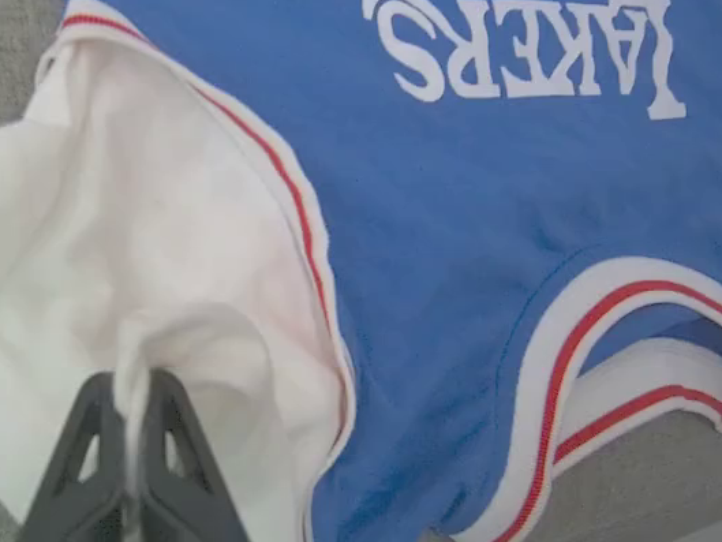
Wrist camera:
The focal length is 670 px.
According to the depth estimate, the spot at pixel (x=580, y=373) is 23.9 cm from the camera.
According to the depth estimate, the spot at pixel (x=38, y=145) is 13.0 cm from the camera.
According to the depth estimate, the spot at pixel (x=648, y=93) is 30.8 cm from the camera.
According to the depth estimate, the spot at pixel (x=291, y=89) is 19.4 cm from the camera.
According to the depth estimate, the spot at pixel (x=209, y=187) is 16.1 cm from the camera.
